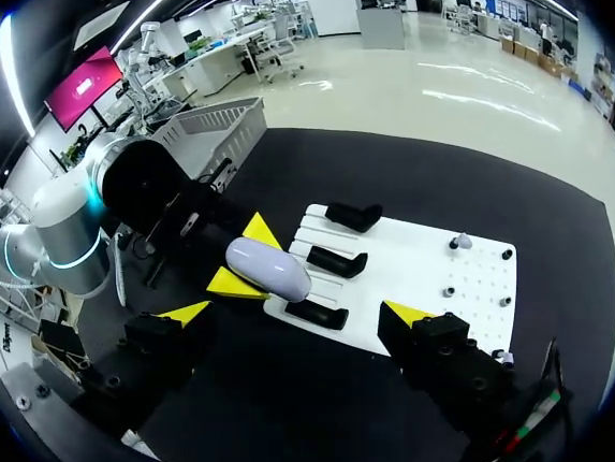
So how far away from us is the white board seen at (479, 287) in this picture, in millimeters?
199 millimeters

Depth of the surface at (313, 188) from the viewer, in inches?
13.3 inches

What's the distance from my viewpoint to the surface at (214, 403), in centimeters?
20.4 centimeters

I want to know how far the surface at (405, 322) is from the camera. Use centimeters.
8.3 centimeters

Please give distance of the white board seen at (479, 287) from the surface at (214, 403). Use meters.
0.345 meters

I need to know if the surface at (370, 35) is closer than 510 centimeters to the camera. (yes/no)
yes

